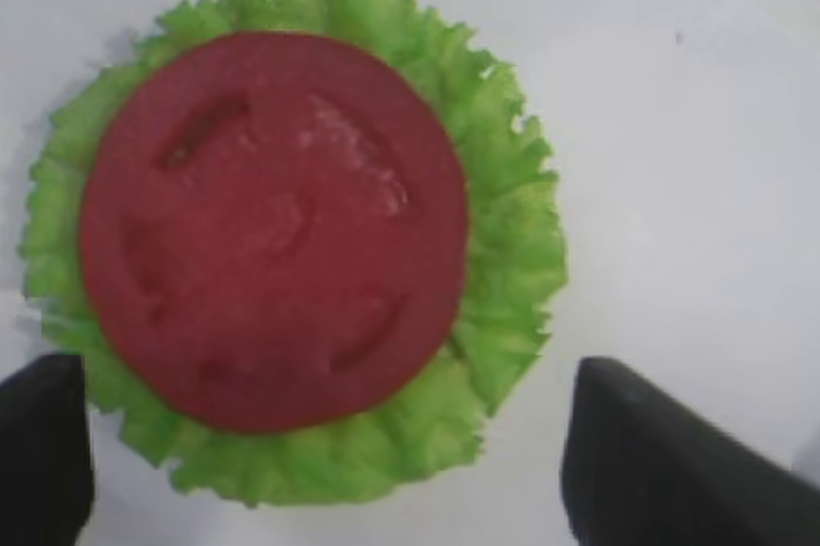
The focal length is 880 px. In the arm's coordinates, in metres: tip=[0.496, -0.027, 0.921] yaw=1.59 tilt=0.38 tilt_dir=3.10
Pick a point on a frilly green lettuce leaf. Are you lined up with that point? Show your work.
Frilly green lettuce leaf: pixel (424, 431)
Spot straight below the gripper: (323, 362)
Error right in the image ≈ 0.023 m
Error up in the image ≈ -0.016 m
Image right, in the arm's axes = (cos(yaw), sin(yaw)) = (cos(1.59), sin(1.59)) = (-0.019, 1.000)
Image up, in the arm's axes = (-sin(yaw), cos(yaw)) = (-1.000, -0.019)
Move = error right × image right + error up × image up = 0.023 × (-0.019, 1.000) + (-0.016) × (-1.000, -0.019) = (0.016, 0.023) m
Target = tip + move = (0.496, -0.027) + (0.016, 0.023) = (0.512, -0.004) m
Distance to move = √(0.016² + 0.023²) = 0.028 m
Lined up (within 0.02 m)? 0.028 ≥ 0.02, so no
